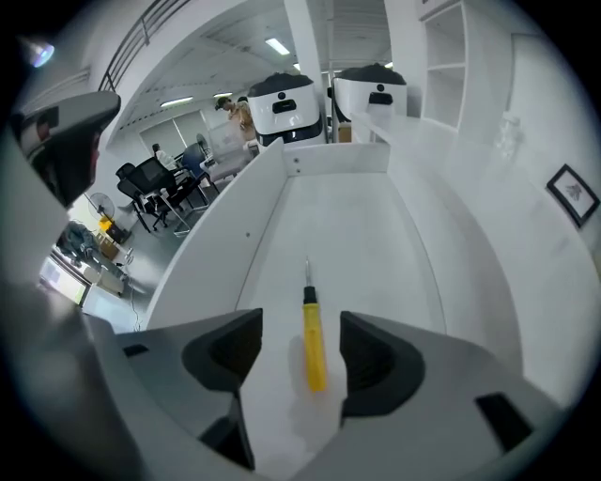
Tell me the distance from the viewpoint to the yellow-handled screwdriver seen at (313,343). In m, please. 0.130 metres from the camera.
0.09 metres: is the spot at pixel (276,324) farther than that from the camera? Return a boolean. true
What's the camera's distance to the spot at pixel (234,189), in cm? Roughly 18.1 centimetres.
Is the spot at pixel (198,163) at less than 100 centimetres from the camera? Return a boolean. false
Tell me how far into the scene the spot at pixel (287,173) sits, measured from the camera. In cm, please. About 38.6 centimetres.
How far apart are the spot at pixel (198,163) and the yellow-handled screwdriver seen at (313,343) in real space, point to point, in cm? Somewhere around 225.5 centimetres.
